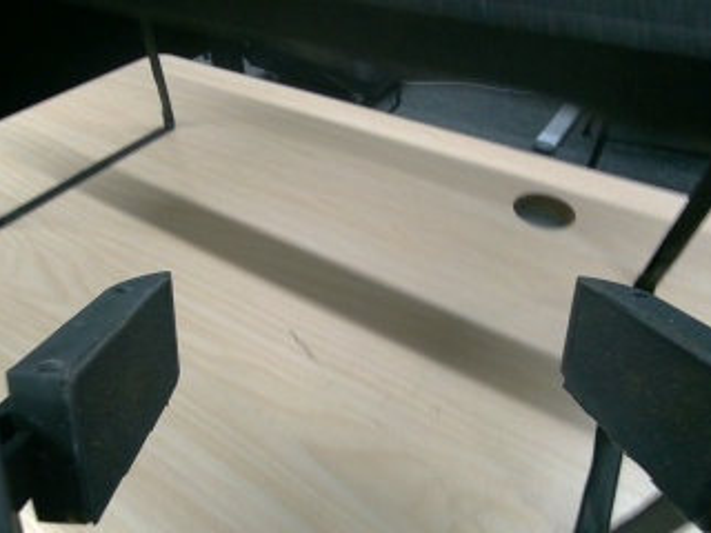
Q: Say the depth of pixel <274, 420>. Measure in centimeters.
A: 24.8 cm.
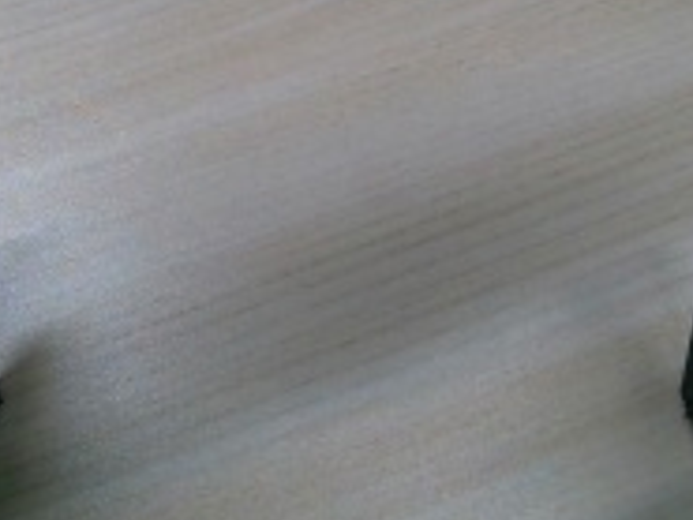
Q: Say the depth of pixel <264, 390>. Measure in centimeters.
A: 12.6 cm.
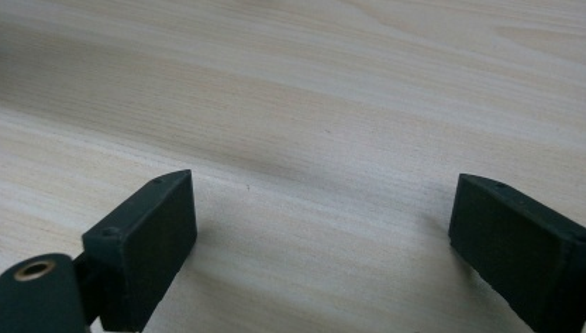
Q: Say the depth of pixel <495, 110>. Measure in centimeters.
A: 17.7 cm.
